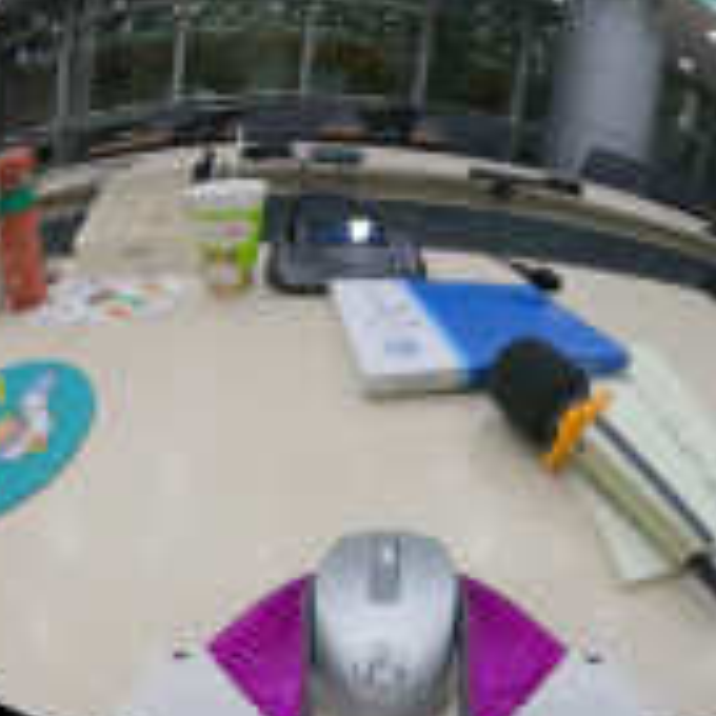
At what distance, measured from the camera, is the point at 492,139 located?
115.67 inches

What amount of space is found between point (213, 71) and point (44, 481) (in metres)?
5.184

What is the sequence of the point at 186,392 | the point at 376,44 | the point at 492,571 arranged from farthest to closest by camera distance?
the point at 376,44
the point at 186,392
the point at 492,571

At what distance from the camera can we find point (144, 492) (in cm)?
28.2

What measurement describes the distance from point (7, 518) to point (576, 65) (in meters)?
4.432

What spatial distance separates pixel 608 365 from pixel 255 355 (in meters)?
0.358

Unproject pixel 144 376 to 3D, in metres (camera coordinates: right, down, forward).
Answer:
(-0.199, 0.013, 0.399)

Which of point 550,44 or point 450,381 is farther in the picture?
point 550,44

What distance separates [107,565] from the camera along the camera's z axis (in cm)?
22.8

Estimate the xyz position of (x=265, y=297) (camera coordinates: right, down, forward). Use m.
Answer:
(-0.113, -0.076, 0.558)

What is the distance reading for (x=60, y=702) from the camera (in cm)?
14.4

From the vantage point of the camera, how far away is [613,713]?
0.063 m

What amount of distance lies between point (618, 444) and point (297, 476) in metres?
0.228

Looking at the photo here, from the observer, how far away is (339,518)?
281 millimetres

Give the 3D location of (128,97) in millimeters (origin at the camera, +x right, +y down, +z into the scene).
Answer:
(-2523, -2928, 3949)

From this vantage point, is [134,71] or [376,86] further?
[376,86]

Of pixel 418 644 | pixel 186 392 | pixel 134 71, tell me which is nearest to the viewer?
pixel 418 644

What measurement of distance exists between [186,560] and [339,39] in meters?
5.466

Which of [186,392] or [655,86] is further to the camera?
[655,86]

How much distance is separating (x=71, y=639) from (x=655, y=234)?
2.317 meters

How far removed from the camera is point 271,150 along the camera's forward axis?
161.0 centimetres

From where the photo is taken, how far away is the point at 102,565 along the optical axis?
0.227 m

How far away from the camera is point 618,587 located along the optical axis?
0.235 meters
